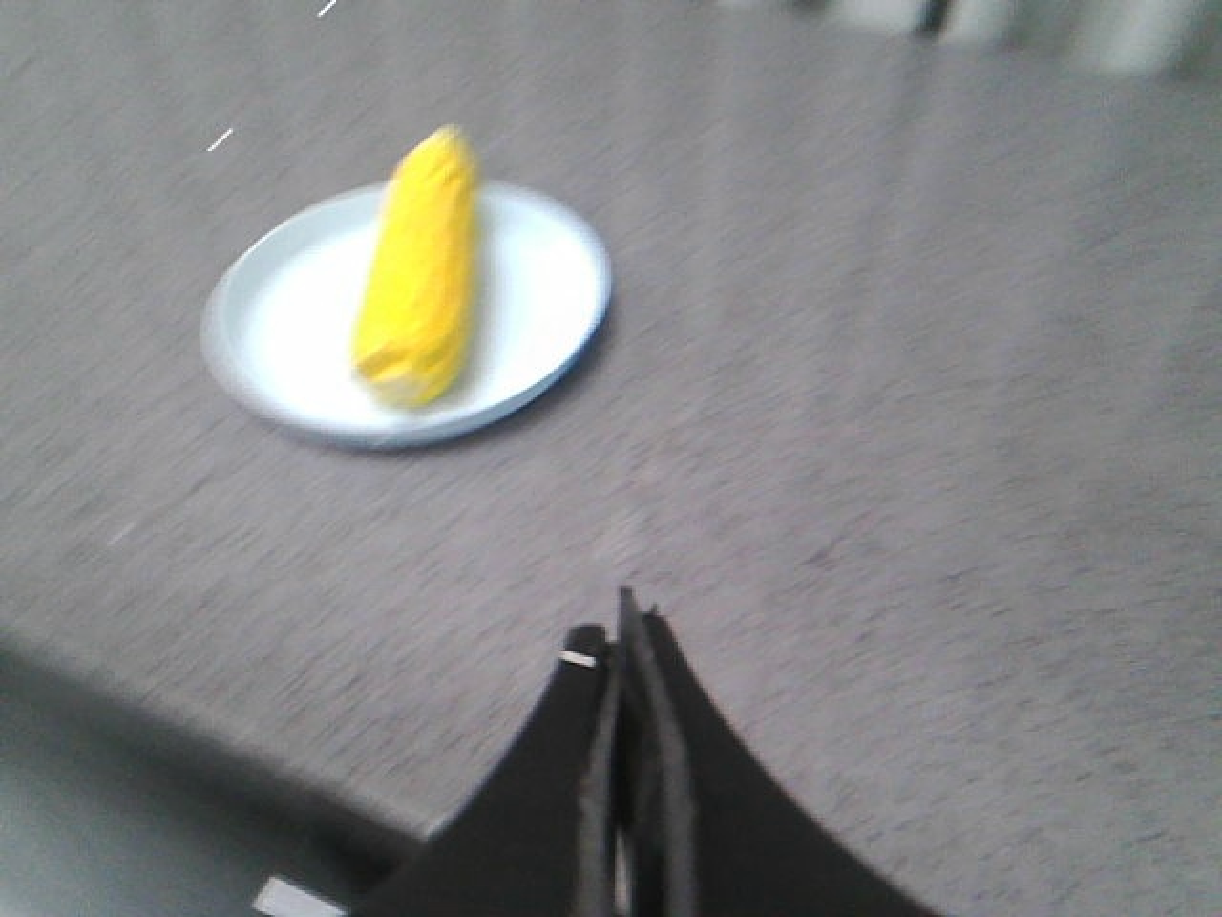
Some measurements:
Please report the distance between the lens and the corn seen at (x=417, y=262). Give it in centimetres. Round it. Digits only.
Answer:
42
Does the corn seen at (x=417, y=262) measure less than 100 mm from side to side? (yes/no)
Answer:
yes
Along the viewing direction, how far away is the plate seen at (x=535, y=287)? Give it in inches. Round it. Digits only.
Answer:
19
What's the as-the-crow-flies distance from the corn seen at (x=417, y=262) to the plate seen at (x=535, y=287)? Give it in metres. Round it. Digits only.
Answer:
0.08
